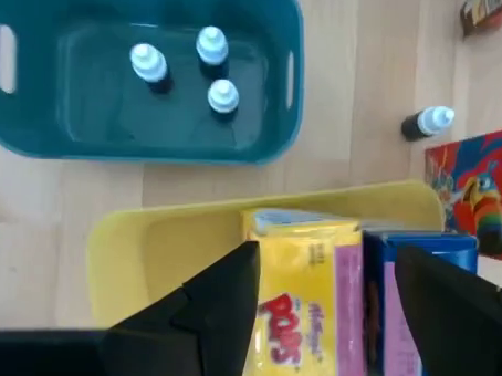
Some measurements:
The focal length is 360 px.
Which half of the photo should I crop off to remove the small white bottle at column 148, row 60, right or left? Left.
Gripper's trailing side when heading for the small white bottle at column 148, row 60, camera view: left or right? Right.
Looking at this photo's reflection in a mirror, which side of the picture is the yellow tray at column 153, row 244 on, left or right? Right.
